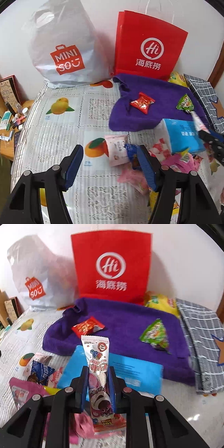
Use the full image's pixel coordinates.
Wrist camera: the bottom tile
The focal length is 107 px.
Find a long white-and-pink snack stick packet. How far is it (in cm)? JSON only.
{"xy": [98, 368], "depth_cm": 11.1}
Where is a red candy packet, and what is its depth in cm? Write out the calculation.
Pixel: (88, 326)
Edge pixels: (75, 334), (99, 321)
Span in pixels = sqrt((99 - 75)**2 + (334 - 321)**2) = 27 px
Real span ~ 7.0 cm
Depth = focal length * real span / span in pixels = 107 * 7.0 / 27 = 27.7 cm
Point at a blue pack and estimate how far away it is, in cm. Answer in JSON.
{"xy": [136, 370], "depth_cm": 14.9}
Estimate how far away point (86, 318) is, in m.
0.33
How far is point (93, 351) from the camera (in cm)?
11.7
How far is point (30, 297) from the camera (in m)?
0.34
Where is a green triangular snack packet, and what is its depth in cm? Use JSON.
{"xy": [155, 333], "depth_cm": 22.2}
